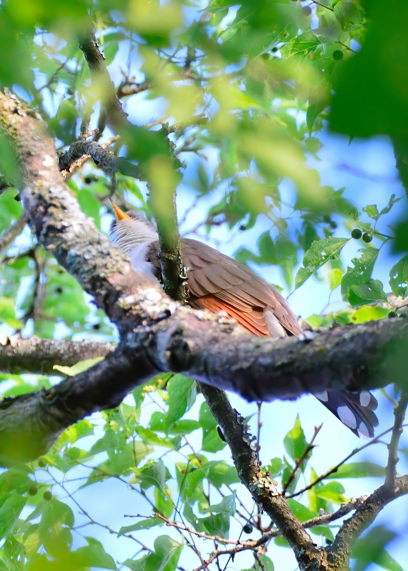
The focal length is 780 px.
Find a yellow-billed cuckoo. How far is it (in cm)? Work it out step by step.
Pixel: (235, 301)
Endpoints: (112, 203), (377, 420)
Apparent span = sqrt((377 - 112)^2 + (420 - 203)^2) = 343 px
Actual span ≈ 30.1 cm
Distance = focal length * actual span / apparent span = 780 * 30.1 / 343 = 68.4 cm
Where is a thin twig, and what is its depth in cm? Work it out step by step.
Pixel: (340, 463)
Endpoints: (286, 497), (404, 425)
Apparent span = sqrt((404 - 286)^2 + (497 - 425)^2) = 138 px
Actual span ≈ 9.8 cm
Distance = focal length * actual span / apparent span = 780 * 9.8 / 138 = 55.4 cm
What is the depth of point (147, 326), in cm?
36.9
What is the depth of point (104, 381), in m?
0.376
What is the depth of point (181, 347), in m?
0.355
